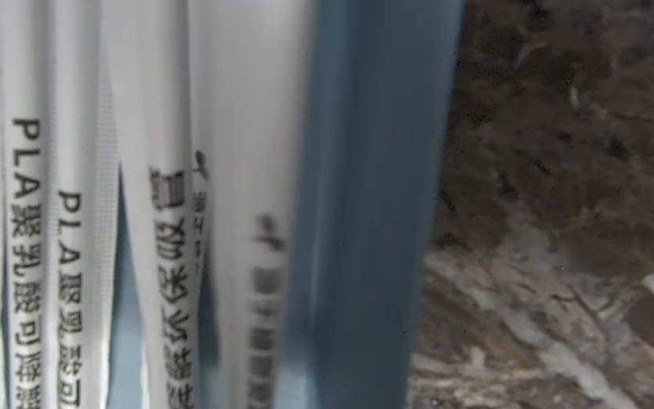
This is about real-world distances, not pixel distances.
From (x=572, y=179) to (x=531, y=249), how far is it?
15 mm

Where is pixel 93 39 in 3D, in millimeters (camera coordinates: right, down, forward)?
(-42, -27, 88)

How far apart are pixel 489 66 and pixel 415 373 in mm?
62

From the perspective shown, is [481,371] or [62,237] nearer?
[62,237]

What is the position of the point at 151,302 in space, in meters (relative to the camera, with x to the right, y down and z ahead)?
(-0.036, 0.018, 0.101)

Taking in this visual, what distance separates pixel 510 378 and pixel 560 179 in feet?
0.138

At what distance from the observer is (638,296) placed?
0.398 ft

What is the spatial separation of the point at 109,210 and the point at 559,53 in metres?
0.090

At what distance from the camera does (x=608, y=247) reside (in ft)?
0.386

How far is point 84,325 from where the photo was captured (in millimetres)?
103

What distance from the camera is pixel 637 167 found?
11.4cm

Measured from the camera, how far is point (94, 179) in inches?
3.76

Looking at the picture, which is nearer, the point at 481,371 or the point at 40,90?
the point at 40,90

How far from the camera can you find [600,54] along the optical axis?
108 millimetres

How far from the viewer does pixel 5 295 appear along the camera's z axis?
0.323ft

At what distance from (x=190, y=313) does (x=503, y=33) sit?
0.078 m

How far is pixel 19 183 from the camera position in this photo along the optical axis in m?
0.091

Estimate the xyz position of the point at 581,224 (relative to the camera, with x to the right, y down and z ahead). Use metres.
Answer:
(0.050, 0.004, 0.116)

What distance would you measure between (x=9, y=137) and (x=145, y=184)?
0.087 feet

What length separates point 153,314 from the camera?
0.101m
